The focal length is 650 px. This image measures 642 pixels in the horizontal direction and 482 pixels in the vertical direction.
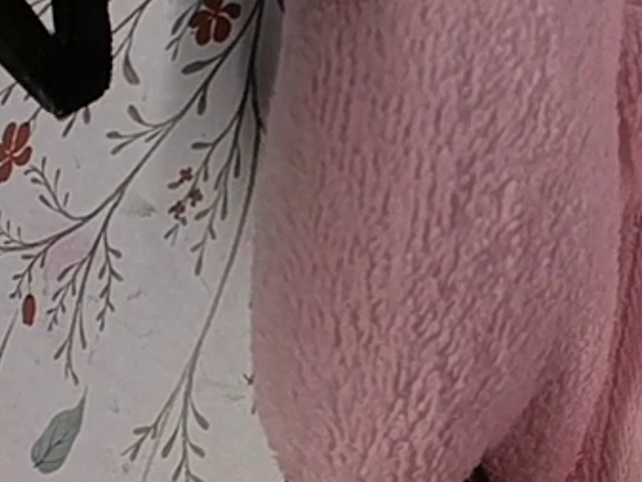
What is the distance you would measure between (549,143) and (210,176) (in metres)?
0.090

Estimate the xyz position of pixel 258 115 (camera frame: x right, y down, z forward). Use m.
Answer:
(-0.015, -0.029, 0.151)

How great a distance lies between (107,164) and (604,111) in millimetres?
123

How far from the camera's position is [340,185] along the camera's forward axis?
0.081 meters

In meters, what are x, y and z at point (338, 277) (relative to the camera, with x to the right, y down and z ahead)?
(0.002, 0.004, 0.080)

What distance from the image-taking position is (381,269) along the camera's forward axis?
0.078 meters

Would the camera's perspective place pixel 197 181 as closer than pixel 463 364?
No

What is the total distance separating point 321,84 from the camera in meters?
0.084

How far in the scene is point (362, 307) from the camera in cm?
7.8

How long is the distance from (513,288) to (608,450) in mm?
44

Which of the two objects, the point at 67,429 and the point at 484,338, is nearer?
the point at 484,338

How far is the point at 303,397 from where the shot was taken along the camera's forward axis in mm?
80

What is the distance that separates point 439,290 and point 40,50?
8.6 centimetres

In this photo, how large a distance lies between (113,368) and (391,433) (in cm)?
9.7

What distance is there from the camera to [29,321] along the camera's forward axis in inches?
6.44

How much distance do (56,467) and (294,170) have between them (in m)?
0.116

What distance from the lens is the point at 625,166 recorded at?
0.109m

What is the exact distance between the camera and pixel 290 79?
0.290 ft

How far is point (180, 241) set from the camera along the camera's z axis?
152mm

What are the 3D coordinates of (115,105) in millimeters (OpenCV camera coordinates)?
(-56, -35, 167)

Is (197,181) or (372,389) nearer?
(372,389)
